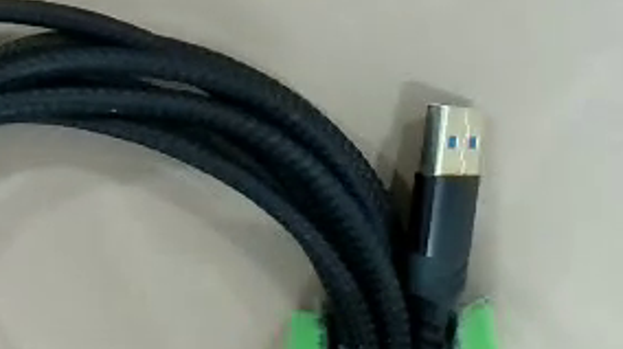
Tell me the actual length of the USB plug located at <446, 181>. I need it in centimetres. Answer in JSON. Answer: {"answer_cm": 3.4}
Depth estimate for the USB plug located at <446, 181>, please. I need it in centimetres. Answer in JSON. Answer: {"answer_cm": 13.2}
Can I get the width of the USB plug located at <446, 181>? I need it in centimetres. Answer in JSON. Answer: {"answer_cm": 1.1}
